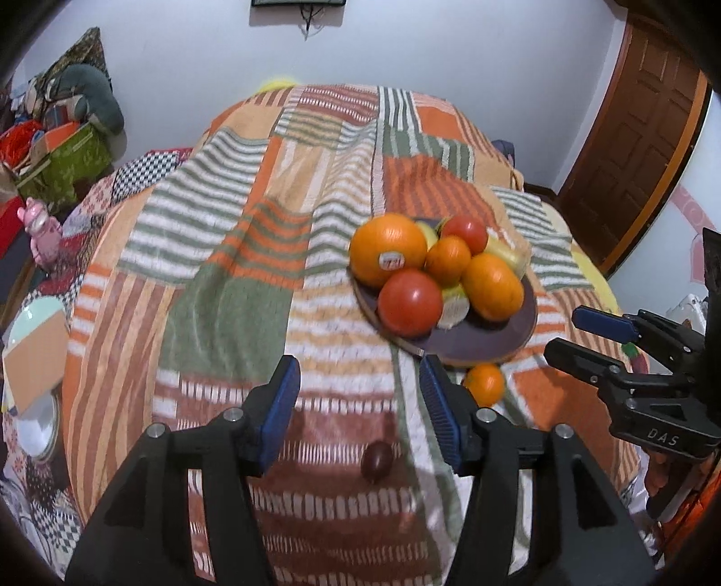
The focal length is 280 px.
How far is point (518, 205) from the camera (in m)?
0.402
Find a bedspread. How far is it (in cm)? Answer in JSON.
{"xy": [219, 271], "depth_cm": 21.8}
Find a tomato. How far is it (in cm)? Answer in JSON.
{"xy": [411, 299], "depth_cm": 18.9}
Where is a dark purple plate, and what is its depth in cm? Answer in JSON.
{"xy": [476, 341], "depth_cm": 22.7}
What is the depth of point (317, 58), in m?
0.916
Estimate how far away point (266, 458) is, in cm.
6.4
